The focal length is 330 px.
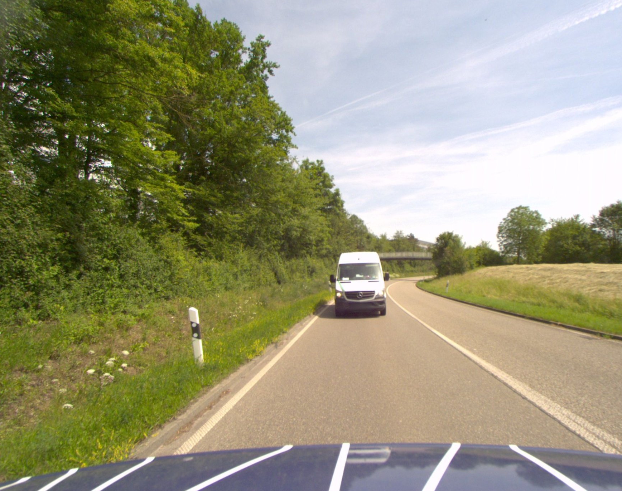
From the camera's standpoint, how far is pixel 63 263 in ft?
24.3

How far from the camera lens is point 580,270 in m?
19.3

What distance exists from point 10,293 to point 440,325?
1013 cm

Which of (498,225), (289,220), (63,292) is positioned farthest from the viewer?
(498,225)

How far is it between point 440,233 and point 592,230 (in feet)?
76.1

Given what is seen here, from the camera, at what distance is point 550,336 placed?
7584mm

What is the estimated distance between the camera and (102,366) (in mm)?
5966

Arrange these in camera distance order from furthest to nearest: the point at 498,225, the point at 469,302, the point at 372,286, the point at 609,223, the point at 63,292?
the point at 498,225, the point at 609,223, the point at 469,302, the point at 372,286, the point at 63,292

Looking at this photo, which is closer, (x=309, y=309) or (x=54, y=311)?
(x=54, y=311)

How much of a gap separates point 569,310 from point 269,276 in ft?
50.4

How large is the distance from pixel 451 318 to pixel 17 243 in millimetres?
11632

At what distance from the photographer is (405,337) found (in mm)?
8072

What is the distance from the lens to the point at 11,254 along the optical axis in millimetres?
6255

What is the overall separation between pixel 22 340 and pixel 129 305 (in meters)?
3.38

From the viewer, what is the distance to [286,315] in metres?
11.4

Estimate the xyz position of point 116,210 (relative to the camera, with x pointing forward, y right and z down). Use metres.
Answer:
(9.55, -5.12, -0.85)

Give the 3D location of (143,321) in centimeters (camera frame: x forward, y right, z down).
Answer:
(805, -388, 185)

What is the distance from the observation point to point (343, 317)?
1256cm

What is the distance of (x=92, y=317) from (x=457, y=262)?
4428 cm

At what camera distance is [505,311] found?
40.1ft

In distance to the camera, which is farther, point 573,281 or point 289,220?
point 289,220

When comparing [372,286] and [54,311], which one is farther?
[372,286]

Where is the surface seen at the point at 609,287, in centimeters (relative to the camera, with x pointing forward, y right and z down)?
(1362, 1400, 193)
